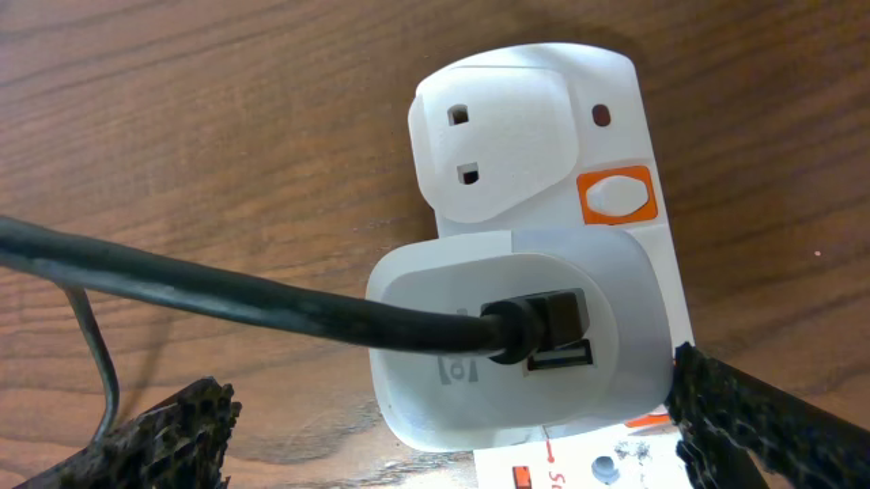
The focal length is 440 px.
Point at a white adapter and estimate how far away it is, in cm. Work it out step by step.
Pixel: (536, 162)
Edges: (373, 274), (665, 216)
Size in the image = sqrt((665 - 373)^2 + (274 - 216)^2) = 298 px
Actual size ≈ 8.4 cm
Distance from the camera = focal length * actual size / size in the image = 440 * 8.4 / 298 = 12.4 cm
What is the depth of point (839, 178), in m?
0.132
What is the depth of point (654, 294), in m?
0.092
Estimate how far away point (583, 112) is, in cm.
12.7
